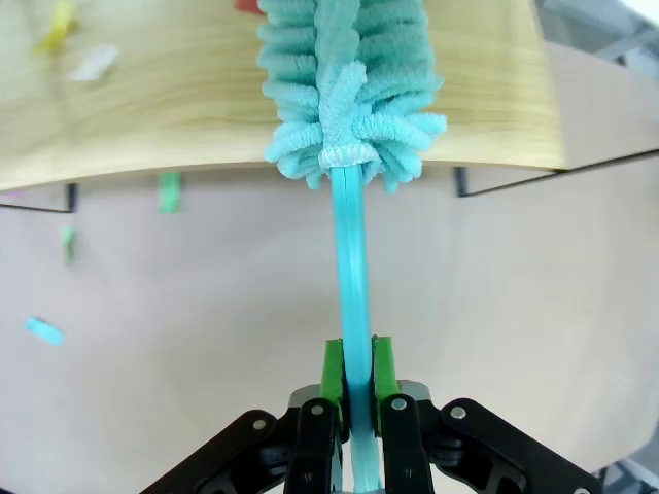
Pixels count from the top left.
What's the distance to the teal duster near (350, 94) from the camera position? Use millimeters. 105 mm.
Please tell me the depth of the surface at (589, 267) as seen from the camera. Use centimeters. 37.7 cm.
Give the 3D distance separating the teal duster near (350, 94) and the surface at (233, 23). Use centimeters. 11.9 cm.
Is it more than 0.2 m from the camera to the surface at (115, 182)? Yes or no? Yes.
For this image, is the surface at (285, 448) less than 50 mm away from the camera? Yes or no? No.
